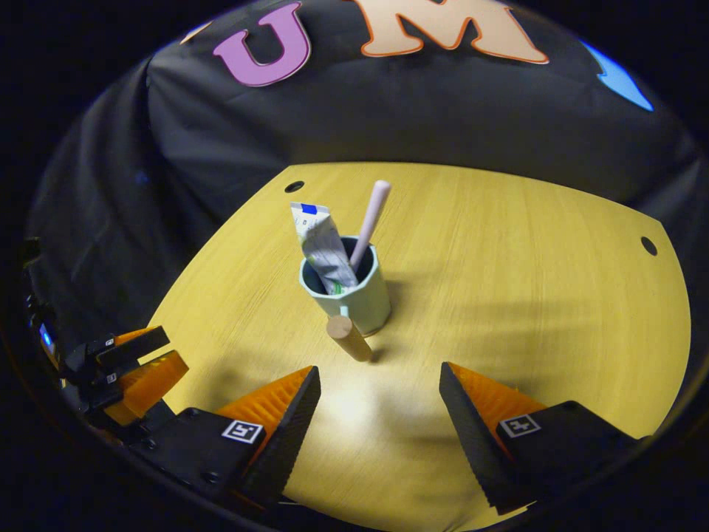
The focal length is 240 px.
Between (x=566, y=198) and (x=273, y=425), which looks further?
(x=566, y=198)

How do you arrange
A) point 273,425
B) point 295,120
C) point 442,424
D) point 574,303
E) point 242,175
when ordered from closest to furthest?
point 273,425 → point 442,424 → point 574,303 → point 295,120 → point 242,175

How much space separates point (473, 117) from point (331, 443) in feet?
2.145

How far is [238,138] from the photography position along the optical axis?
0.538m

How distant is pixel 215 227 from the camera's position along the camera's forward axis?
2.616 feet

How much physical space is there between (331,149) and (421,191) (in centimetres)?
29.2

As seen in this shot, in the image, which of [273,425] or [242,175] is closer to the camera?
[273,425]

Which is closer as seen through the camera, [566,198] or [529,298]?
[529,298]

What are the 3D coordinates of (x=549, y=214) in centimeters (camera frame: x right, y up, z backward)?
(34.8, 11.1, -31.3)

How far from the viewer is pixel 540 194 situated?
0.353m

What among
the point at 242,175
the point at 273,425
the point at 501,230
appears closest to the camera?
the point at 273,425

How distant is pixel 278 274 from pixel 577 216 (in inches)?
22.10

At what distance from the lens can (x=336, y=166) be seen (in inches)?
23.46

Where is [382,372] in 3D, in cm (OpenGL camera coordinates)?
(2.9, -13.3, -23.8)

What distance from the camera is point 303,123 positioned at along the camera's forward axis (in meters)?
0.492

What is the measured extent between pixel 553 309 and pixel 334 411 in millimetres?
299

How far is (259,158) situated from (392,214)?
1.601ft

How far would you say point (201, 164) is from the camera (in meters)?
0.581

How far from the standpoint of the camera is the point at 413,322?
267mm

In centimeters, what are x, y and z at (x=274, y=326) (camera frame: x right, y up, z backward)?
(-11.5, -9.6, -31.2)

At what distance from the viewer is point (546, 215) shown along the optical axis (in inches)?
12.33

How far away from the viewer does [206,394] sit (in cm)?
25.9

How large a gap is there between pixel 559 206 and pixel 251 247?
623mm
